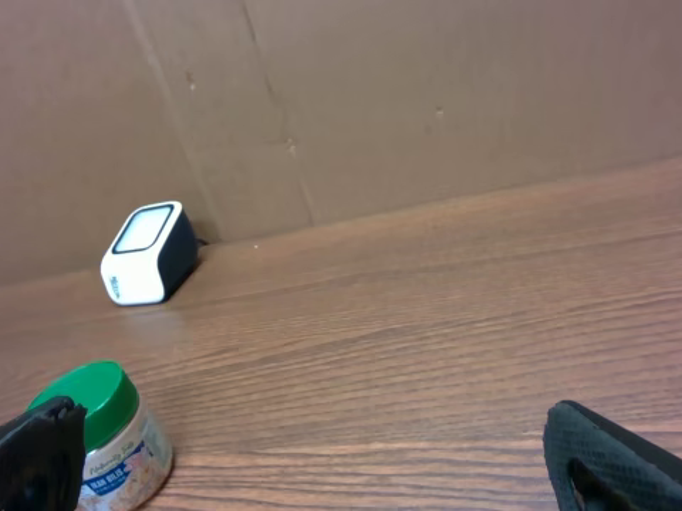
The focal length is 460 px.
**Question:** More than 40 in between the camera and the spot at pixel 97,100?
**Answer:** no

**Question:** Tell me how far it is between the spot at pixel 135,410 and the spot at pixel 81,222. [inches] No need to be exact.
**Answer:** 21

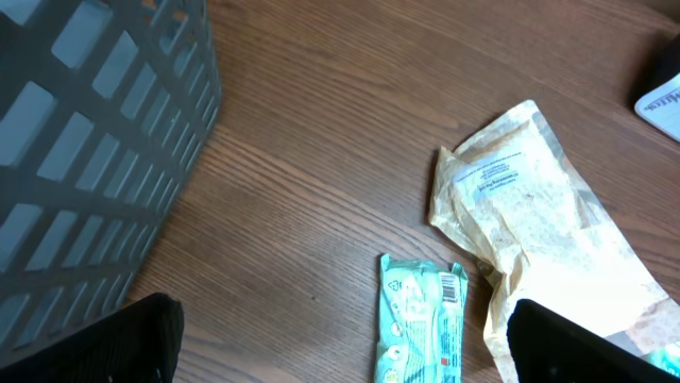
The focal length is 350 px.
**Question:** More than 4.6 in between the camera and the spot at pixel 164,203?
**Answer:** yes

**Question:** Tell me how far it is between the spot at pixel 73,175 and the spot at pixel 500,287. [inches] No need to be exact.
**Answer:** 12

